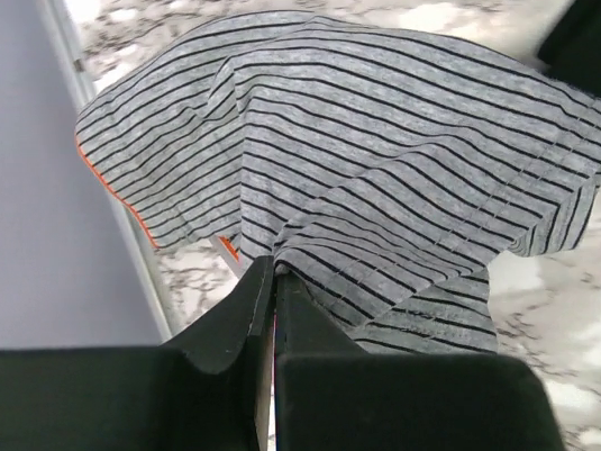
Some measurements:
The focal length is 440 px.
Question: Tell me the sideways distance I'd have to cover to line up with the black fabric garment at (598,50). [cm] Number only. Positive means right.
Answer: +12.0

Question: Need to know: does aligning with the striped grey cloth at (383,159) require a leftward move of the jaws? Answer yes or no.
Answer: No.

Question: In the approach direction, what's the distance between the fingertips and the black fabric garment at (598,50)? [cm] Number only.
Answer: 7.1

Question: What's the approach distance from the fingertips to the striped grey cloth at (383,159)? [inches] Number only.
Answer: 2.1

